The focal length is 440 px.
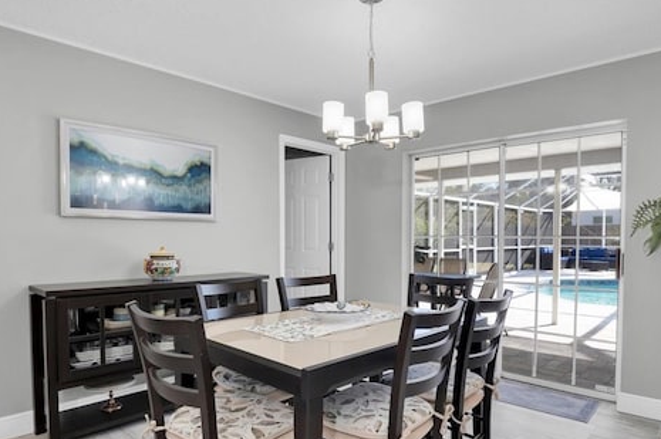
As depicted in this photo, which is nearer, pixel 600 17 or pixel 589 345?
pixel 600 17

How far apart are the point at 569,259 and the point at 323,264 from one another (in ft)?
7.83

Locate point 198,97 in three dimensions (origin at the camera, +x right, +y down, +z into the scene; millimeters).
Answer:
(-1096, -1001, 3662)

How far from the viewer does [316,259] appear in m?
4.84

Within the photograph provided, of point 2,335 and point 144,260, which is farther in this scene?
point 144,260

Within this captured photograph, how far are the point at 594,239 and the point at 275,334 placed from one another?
272cm

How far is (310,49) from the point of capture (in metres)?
3.04

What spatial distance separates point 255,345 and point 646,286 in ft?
9.25

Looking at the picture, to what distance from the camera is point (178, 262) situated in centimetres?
313

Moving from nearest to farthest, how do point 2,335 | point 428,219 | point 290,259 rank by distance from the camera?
point 2,335 < point 428,219 < point 290,259

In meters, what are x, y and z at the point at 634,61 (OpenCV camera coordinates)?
(2.13, -1.09, 3.15)

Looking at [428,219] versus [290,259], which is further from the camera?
[290,259]

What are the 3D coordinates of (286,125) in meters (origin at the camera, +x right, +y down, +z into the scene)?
(-0.44, -0.91, 4.35)

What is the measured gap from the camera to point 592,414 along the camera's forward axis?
117 inches

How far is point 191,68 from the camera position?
3422 millimetres

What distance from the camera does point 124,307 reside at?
271 cm

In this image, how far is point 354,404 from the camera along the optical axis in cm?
177

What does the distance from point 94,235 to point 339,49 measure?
2.12m

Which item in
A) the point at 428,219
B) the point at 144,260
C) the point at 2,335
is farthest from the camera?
the point at 428,219

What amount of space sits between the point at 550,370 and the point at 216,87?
371 centimetres

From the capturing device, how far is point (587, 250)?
3390 mm

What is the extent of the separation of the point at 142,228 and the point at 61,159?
0.70m

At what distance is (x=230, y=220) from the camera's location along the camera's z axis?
3.86m
